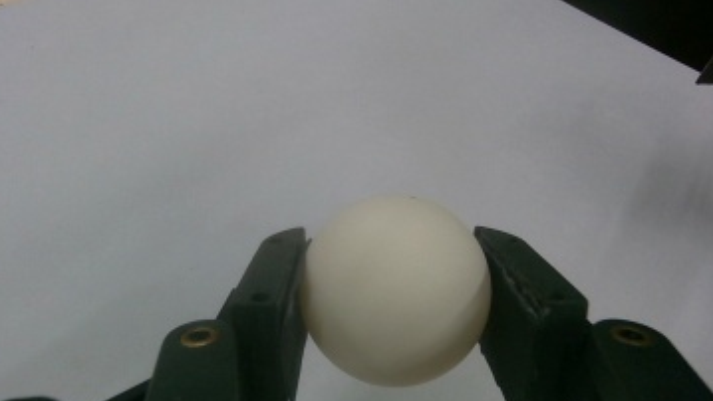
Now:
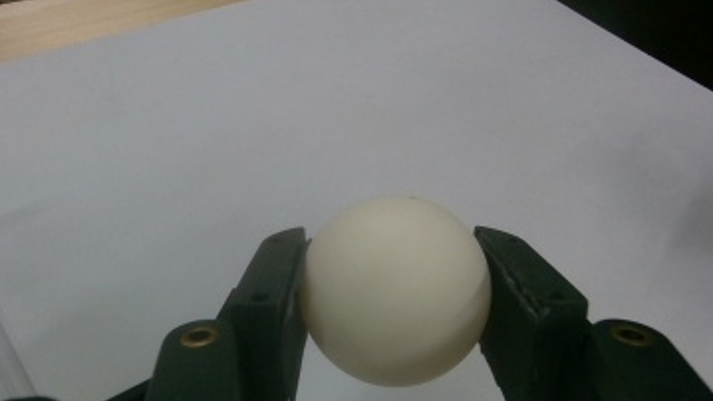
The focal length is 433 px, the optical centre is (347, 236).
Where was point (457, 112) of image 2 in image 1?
[385, 84]
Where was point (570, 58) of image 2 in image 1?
[513, 23]
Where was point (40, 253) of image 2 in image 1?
out of view
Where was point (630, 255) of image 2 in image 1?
[582, 234]
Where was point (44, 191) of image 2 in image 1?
out of view
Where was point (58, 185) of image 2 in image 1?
out of view
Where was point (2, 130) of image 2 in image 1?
out of view
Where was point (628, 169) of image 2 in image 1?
[577, 139]
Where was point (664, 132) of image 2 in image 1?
[615, 97]
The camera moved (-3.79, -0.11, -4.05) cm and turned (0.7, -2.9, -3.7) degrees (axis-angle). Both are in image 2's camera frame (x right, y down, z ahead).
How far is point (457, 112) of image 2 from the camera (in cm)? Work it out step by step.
In image 1: (385, 84)
Lens distortion: small
Corrected for the turn = (385, 84) rotated by (-0.7, 2.9, 3.7) degrees = (417, 92)
Disparity in x = 417 − 457 = -40 px
Pixels from centre = 417 − 347 = 70 px
Depth = (focal length × move right − pixels from centre × move ahead) / disparity = (433 × (-3.79) − 70 × (-4.05)) / (-40) = (-1641.07 − (-283.5)) / (-40) = -1357.57 / (-40) = 33.9 cm
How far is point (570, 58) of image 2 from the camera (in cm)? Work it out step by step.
In image 1: (513, 23)
Lens distortion: small
Corrected for the turn = (513, 23) rotated by (-0.7, 2.9, 3.7) degrees = (551, 37)
Disparity in y = 37 − 58 = -21 px
Pixels from centre = 37 − 236 = -199 px
Depth = (focal length × move down − pixels from centre × move ahead) / disparity = (433 × (-0.11) − (-199) × (-4.05)) / (-21) = (-47.63 − 805.95) / (-21) = -853.58 / (-21) = 40.6 cm
